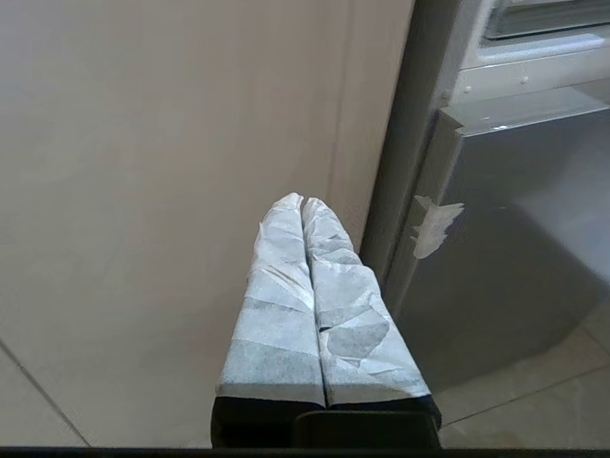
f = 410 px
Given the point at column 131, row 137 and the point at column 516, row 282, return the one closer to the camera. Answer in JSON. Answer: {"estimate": "point at column 131, row 137"}
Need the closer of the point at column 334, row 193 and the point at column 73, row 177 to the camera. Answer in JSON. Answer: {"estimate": "point at column 73, row 177"}
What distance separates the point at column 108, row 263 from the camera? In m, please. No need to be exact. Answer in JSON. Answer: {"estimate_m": 0.47}
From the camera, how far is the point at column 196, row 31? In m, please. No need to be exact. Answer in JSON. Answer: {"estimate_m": 0.34}
